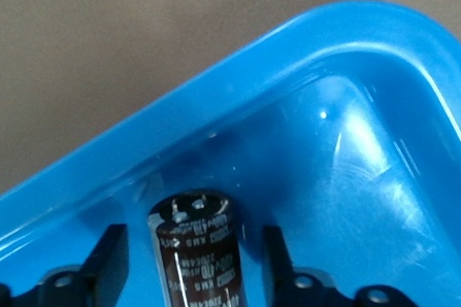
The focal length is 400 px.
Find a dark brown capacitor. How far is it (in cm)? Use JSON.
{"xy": [193, 232], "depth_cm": 12.6}
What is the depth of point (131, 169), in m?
0.117
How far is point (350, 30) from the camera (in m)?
0.103
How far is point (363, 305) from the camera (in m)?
0.103
